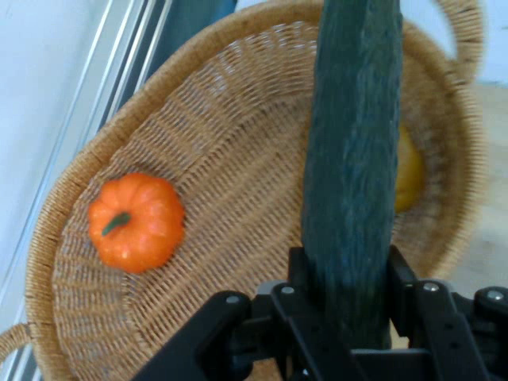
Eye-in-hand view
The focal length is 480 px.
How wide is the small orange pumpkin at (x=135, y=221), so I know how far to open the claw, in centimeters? Roughly 7.5 cm.
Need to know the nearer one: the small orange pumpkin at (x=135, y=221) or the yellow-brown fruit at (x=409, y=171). It's the yellow-brown fruit.
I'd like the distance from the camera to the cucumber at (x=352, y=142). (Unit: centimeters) 15.9 cm.
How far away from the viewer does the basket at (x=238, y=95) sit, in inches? The depth is 16.5 in.
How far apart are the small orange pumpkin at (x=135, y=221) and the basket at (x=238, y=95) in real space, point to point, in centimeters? Estimated: 14.0 cm.
